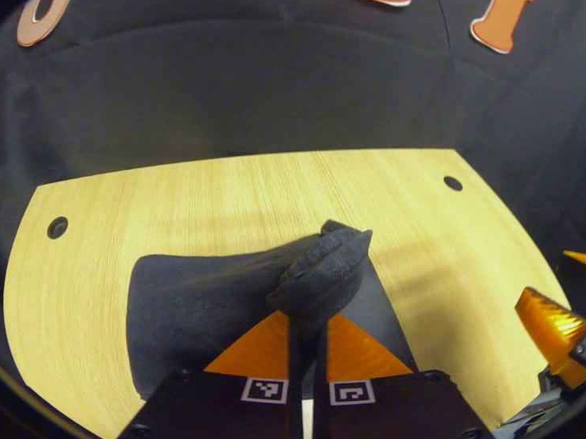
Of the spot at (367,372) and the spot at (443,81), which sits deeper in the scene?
The spot at (443,81)

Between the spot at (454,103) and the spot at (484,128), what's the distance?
154 millimeters

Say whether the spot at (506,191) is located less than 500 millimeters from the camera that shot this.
Nope

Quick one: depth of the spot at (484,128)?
508 millimeters

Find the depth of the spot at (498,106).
434 millimeters

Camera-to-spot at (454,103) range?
455 millimeters

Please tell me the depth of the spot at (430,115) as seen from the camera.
495 millimeters

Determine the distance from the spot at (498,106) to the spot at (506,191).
472 millimeters

